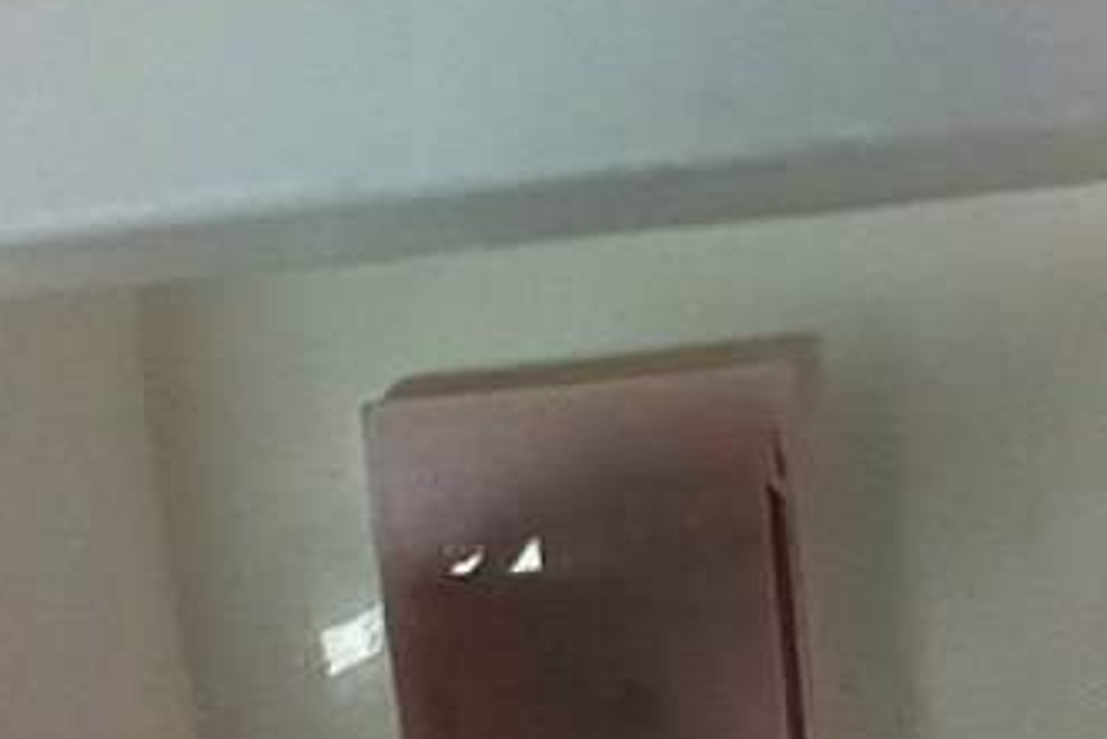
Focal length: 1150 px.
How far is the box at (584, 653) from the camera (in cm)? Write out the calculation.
True size ~ 4.9 cm
Endpoints: (392, 672), (801, 633)
Size in the image = sqrt((801 - 392)**2 + (672 - 633)**2) = 411 px
Depth = focal length * true size / size in the image = 1150 * 4.9 / 411 = 13.7 cm
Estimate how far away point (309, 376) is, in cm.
14.2
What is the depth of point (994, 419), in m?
0.144
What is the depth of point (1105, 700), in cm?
14.1
